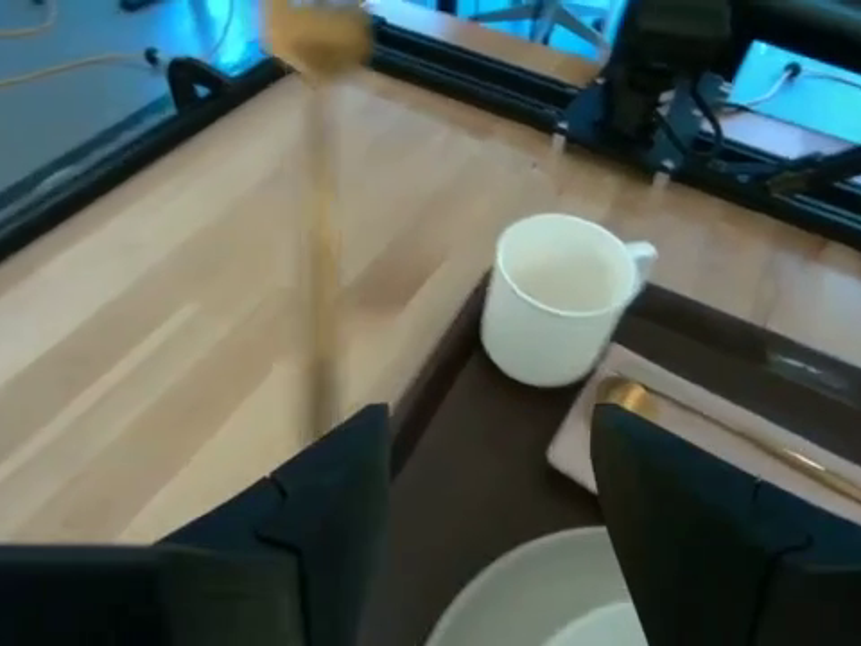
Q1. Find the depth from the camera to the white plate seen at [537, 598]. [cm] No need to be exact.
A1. 31 centimeters

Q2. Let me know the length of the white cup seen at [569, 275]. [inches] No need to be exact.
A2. 4 inches

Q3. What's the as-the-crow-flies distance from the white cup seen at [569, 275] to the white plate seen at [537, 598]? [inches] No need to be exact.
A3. 8 inches

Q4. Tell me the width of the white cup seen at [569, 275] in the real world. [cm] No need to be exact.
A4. 8 centimeters

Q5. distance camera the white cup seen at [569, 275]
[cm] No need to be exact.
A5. 39 centimeters

